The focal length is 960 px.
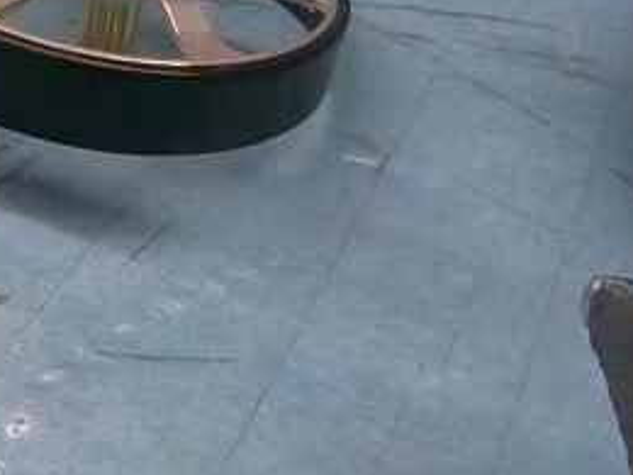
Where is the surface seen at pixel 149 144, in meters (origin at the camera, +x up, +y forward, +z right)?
(0.014, 0.149, -0.026)

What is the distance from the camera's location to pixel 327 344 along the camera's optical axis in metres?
0.147

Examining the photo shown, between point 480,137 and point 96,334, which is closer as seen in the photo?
point 96,334

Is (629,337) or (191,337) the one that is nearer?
(629,337)

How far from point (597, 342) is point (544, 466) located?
3.7cm

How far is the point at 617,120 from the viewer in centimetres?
18.6

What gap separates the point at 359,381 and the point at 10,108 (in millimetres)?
67

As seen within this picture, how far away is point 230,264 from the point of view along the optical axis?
15.6 cm

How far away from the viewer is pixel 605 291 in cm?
10.5

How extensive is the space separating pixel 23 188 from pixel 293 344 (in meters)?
0.056

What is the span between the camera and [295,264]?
0.157 m

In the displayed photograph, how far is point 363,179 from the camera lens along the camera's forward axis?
17.1 centimetres

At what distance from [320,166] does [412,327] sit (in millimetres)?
36

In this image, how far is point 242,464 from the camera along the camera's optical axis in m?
0.133

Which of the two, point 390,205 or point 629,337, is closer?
point 629,337

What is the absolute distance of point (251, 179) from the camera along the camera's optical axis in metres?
0.169

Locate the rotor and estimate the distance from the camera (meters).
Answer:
(108, 3), 0.179 meters

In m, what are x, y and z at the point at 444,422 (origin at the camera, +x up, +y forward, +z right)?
(-0.026, 0.140, 0.017)
